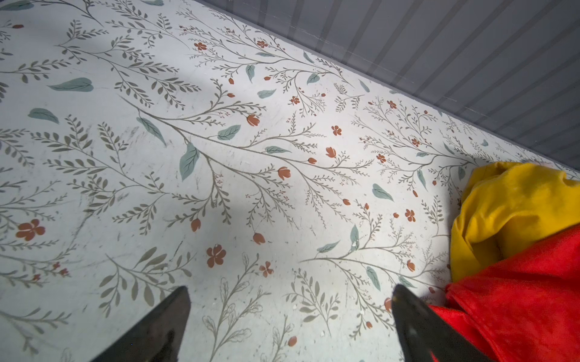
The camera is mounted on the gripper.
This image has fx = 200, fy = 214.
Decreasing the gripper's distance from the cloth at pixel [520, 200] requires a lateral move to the right.
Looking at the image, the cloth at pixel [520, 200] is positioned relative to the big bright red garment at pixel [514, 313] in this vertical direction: up.
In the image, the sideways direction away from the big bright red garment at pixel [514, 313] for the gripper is left.
